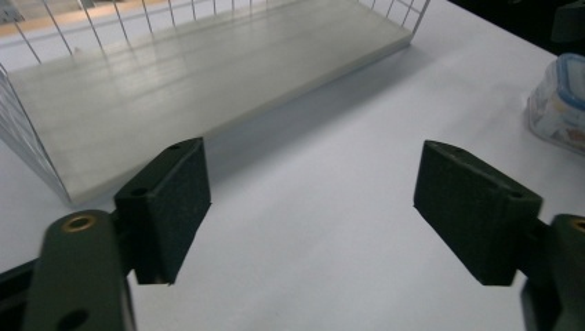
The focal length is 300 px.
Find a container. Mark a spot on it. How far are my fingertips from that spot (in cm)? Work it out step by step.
Where the fingertips would meet: pixel (319, 171), depth ≈ 11.2 cm
Container: pixel (559, 104), depth ≈ 27.2 cm
Ahead = object depth - fingertip depth = 27.2 - 11.2 = 16.0 cm
Right of the fingertips ≈ 23.4 cm
Down from the fingertips ≈ -5.8 cm
Distance = √(ahead² + right² + down²) = √(16.0² + 23.4² + (-5.8)²) = 28.9 cm
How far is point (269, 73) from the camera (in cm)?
29.0
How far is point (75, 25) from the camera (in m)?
0.310
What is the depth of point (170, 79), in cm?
26.8
